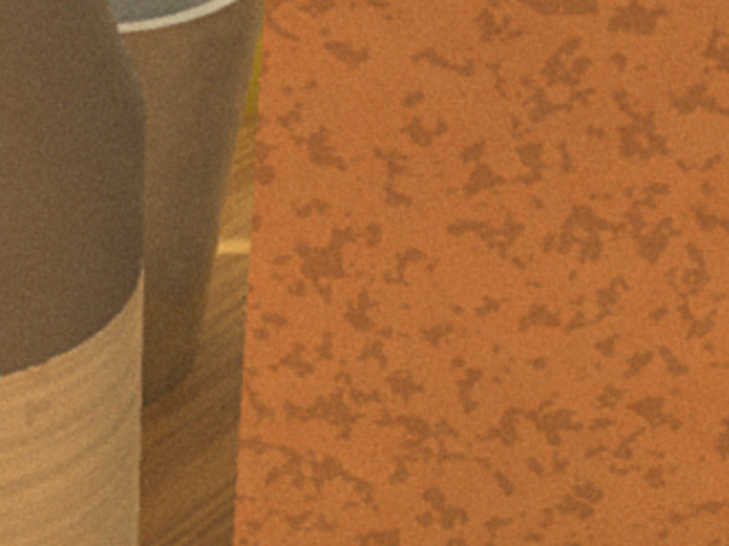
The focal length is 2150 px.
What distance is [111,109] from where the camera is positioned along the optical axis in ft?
0.885

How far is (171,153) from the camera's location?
0.407 metres

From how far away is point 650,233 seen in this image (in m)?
0.255

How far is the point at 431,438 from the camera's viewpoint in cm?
27.6

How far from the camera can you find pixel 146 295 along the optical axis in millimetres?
429

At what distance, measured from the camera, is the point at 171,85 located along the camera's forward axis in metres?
0.396

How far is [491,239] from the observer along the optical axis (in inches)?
10.14

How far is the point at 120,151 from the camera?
27.1 centimetres
